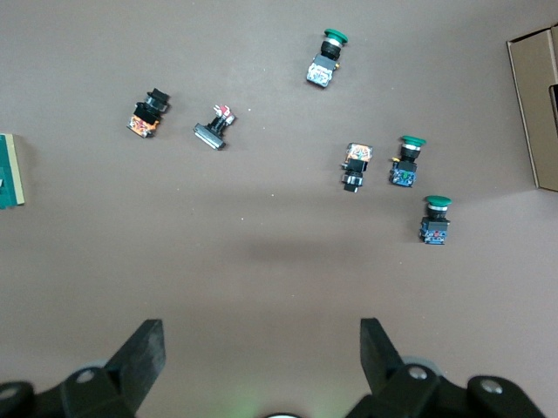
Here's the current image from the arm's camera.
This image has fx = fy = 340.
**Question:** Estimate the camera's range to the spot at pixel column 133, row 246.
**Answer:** around 60.9 centimeters

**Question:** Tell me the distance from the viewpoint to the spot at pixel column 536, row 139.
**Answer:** around 52.2 centimeters

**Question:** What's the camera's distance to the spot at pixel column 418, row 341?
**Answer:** around 63.4 centimeters

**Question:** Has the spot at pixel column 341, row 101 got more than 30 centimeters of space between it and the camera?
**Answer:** yep

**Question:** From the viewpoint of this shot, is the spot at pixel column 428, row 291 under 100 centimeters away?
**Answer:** yep

